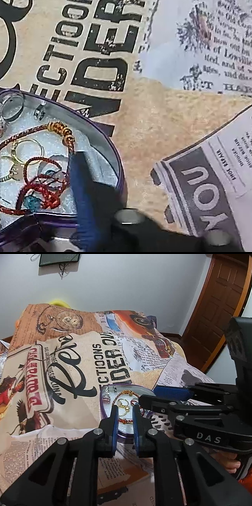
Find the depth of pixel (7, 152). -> 16.5 centimetres.
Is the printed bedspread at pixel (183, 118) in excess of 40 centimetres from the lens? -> Nope.
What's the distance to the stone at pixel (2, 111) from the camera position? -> 17.4 centimetres.
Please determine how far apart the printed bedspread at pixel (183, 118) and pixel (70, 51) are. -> 10.3 centimetres.
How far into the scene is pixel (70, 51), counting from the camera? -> 22.7 centimetres.
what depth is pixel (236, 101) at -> 19.9 centimetres.
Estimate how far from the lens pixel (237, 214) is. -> 16.4 centimetres.
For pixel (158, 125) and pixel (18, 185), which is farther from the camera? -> Pixel (158, 125).
